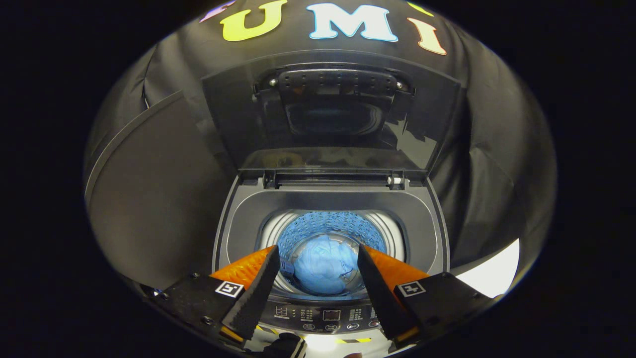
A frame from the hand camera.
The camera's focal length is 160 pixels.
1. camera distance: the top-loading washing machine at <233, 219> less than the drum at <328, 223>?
yes
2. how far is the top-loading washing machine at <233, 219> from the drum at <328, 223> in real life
approx 17.3 centimeters
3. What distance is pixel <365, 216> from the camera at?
Its depth is about 30.2 centimeters.
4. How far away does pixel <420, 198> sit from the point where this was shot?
It's about 26.0 centimeters away.
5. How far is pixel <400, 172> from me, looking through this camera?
It's roughly 26.6 centimeters from the lens.
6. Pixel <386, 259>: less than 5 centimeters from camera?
no
